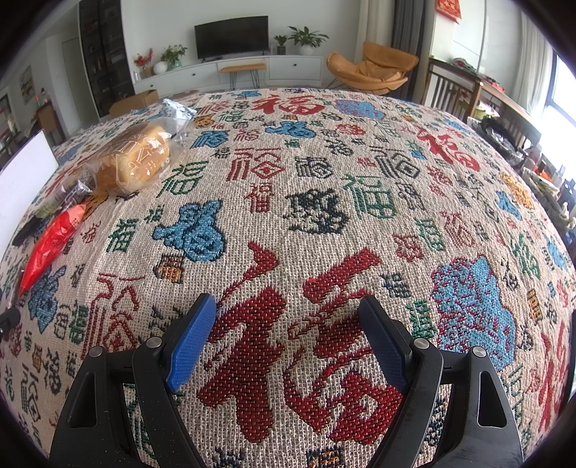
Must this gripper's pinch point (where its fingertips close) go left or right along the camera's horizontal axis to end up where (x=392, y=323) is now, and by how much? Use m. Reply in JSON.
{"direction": "right", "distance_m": 0.044}

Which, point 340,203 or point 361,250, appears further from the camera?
point 340,203

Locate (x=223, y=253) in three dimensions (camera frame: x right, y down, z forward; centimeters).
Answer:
(-4.0, 1.0, 14.1)

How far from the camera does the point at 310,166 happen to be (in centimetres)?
20.2

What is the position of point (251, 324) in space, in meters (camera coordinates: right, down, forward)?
(-0.018, 0.046, 0.112)

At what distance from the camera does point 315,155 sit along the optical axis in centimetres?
21.6

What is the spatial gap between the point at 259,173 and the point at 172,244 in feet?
0.322

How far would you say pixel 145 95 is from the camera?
5.855ft

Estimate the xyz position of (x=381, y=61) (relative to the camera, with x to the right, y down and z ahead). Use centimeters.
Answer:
(92.3, -169.9, 147.1)

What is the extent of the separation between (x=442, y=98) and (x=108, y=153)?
2.278 metres

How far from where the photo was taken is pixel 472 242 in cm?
14.5

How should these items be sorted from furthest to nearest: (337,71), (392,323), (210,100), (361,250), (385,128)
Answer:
(337,71)
(210,100)
(385,128)
(361,250)
(392,323)

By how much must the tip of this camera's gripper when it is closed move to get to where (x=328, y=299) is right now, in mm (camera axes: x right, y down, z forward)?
(23, -2, -7)

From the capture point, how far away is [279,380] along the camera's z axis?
9.4cm

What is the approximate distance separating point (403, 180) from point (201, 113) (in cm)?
32.1

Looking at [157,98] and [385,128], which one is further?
[157,98]

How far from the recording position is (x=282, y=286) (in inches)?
5.00

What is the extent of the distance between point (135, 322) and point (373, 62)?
245.8cm

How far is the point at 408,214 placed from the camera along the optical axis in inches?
6.43

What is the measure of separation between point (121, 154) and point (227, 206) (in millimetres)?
115

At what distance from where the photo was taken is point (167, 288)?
0.404ft

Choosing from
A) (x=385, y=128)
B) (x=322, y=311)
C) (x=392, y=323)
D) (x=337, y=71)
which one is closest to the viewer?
(x=392, y=323)

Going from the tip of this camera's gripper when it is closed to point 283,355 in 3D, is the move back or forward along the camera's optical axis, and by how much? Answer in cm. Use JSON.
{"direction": "back", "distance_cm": 2.7}

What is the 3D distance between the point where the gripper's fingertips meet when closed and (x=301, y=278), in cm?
1.6

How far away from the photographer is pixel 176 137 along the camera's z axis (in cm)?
18.8

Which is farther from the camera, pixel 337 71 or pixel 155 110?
pixel 337 71

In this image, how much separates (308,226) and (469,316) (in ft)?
0.444
